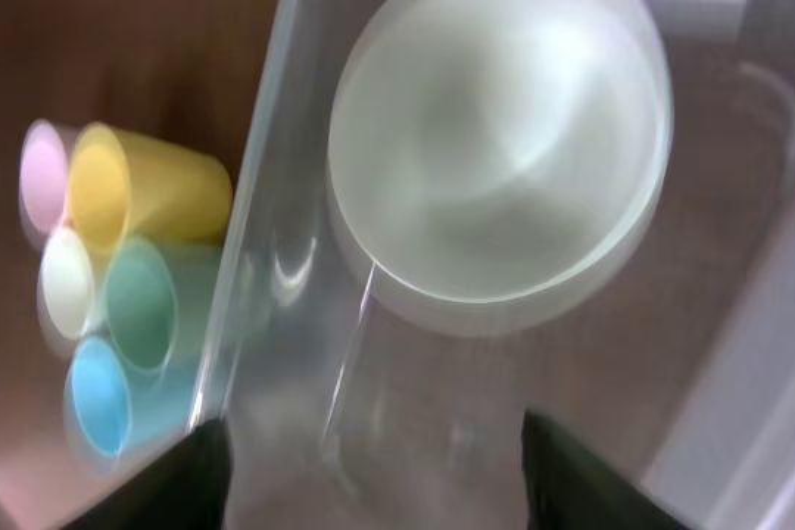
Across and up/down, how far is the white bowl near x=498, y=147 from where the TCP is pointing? right 6.2 cm / up 2.7 cm
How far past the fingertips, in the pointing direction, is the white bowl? approx. 15.6 cm
